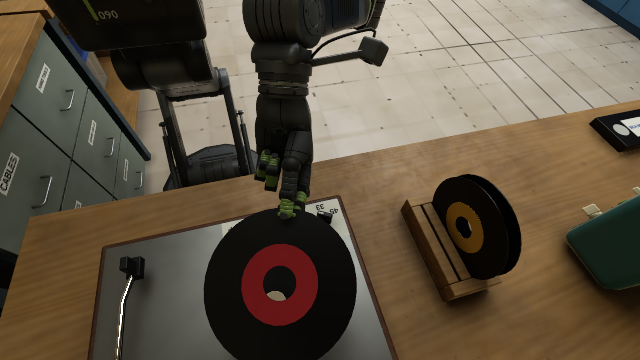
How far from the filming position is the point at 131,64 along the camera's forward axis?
76.9 cm

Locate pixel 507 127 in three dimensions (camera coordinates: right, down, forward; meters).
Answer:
(0.495, -0.139, 0.762)

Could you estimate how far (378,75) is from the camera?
2.25 meters

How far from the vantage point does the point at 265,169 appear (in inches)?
14.36

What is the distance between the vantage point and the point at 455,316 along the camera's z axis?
503 mm

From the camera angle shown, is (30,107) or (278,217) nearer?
(278,217)

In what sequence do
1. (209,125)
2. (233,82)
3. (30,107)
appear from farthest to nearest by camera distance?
(233,82) → (209,125) → (30,107)

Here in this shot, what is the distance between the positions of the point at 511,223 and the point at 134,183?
5.090 feet

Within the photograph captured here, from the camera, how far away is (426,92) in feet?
7.11

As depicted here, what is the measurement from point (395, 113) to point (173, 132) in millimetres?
1434

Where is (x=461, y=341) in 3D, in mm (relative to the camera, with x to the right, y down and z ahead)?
(237, 270, 483)

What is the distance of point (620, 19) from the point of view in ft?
9.27

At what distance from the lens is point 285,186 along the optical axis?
33.7cm

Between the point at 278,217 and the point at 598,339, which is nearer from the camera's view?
the point at 278,217

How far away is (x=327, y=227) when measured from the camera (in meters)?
0.34

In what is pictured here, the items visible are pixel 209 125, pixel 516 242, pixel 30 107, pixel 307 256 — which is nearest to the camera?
pixel 307 256

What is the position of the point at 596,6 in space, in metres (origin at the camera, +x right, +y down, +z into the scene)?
(2.863, -1.797, 2.990)

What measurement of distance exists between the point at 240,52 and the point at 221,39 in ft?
0.81

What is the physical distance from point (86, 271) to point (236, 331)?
382 mm

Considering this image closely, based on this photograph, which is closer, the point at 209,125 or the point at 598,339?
the point at 598,339

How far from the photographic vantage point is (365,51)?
0.31 meters

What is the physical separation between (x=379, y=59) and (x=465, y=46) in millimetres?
2722

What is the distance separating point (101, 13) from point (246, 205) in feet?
1.66
